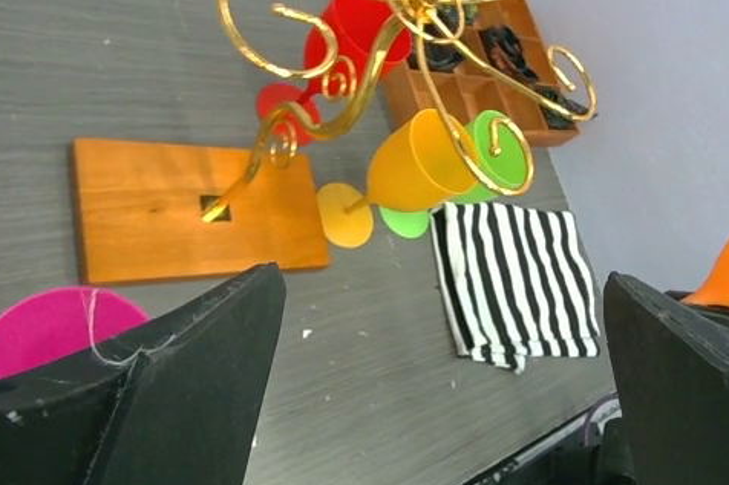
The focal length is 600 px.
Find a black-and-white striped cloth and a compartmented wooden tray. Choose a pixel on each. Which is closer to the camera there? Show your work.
Black-and-white striped cloth: at (516, 283), depth ≈ 78.3 cm
Compartmented wooden tray: at (469, 92), depth ≈ 86.8 cm
Compare the depths: 78.3 < 86.8
Answer: black-and-white striped cloth
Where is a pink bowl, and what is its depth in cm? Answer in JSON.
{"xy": [43, 329], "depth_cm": 32.9}
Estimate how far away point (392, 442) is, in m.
0.58
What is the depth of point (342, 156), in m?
0.68
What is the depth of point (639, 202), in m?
0.94
